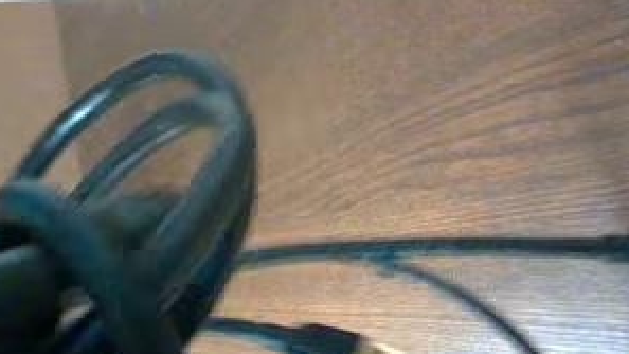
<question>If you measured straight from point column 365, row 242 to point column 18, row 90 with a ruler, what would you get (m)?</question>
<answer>0.749 metres</answer>
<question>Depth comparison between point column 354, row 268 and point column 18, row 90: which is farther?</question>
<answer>Point column 18, row 90</answer>
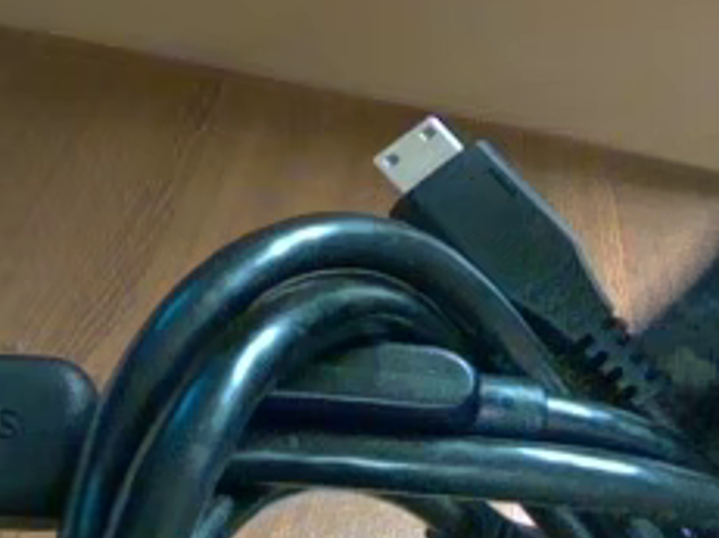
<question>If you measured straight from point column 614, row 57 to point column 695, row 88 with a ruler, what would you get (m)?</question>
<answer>0.062 metres</answer>
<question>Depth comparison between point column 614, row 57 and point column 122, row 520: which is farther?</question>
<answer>Point column 614, row 57</answer>
